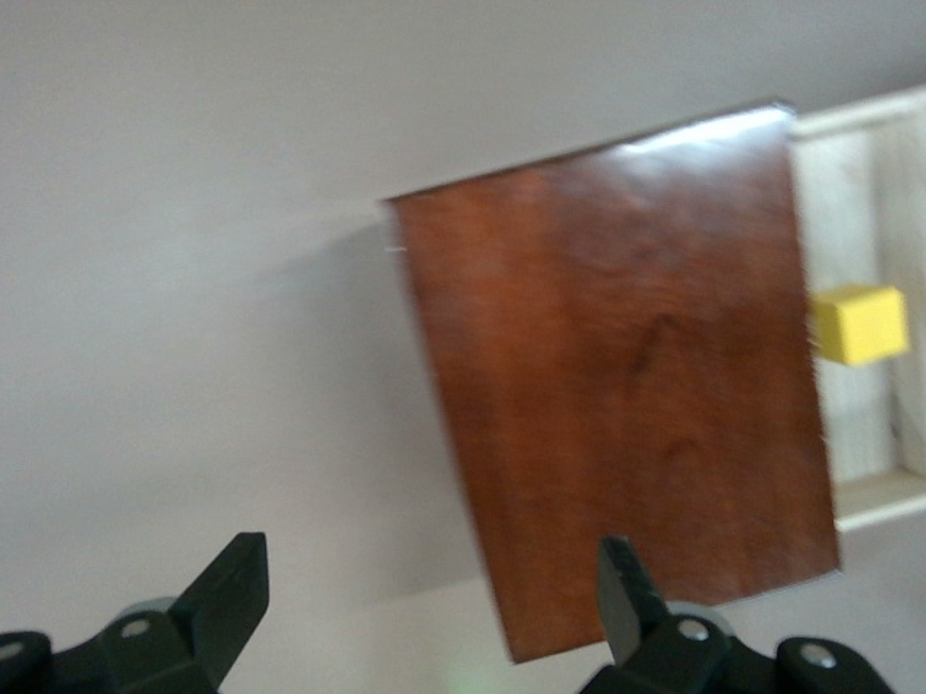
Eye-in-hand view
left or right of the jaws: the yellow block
Going by the photo, right.
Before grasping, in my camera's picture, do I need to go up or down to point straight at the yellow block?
Shift up, then it points at the yellow block.
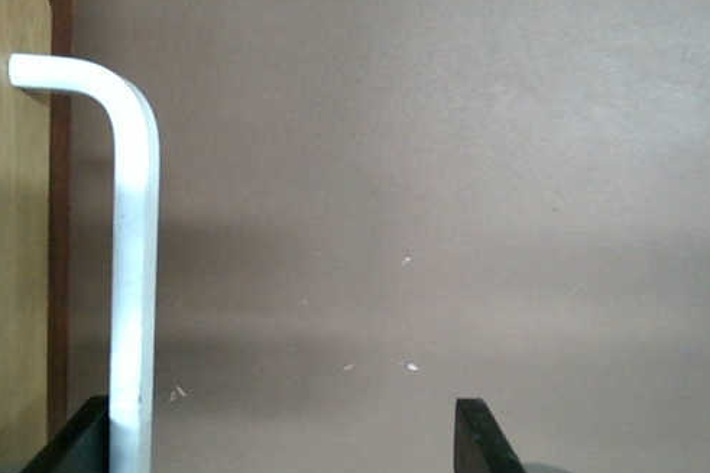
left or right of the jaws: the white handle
Going by the photo, left.
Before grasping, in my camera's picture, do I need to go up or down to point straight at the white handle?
Shift up, then it points at the white handle.
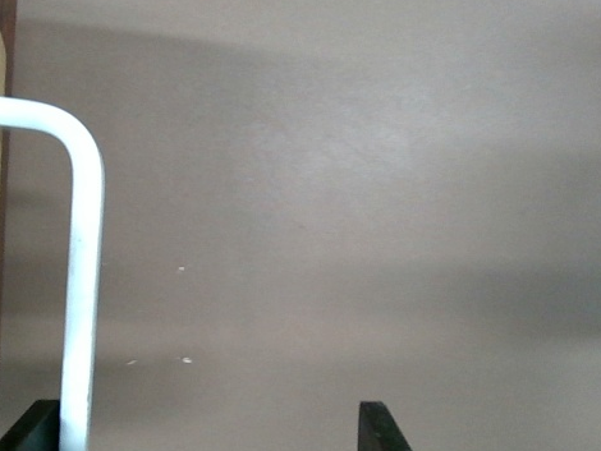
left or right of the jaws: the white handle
Going by the photo, left.
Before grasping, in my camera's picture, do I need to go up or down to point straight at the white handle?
Shift up, then it points at the white handle.
